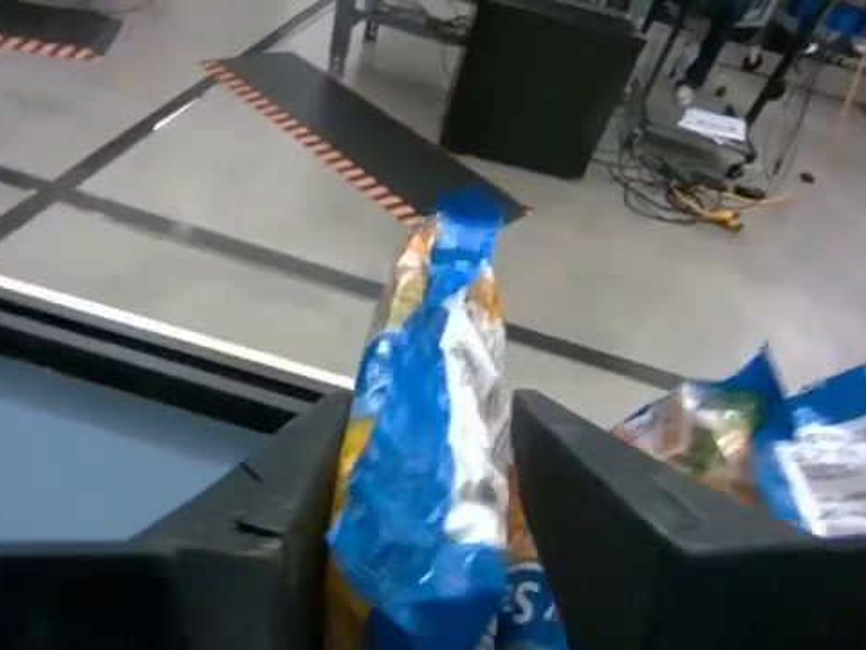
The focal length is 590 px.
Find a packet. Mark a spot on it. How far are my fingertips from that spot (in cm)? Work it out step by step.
Where the fingertips would meet: pixel (446, 421), depth ≈ 10.9 cm
Packet: pixel (415, 578), depth ≈ 6.7 cm
Ahead = object depth - fingertip depth = 6.7 - 10.9 = -4.2 cm
Right of the fingertips ≈ -0.8 cm
Down from the fingertips ≈ 1.1 cm
Straight-line distance = sqrt(ahead^2 + right^2 + down^2) = sqrt((-4.2)^2 + (-0.8)^2 + 1.1^2) = 4.4 cm
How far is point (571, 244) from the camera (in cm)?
205.3
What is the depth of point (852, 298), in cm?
217.0
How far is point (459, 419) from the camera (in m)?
0.08
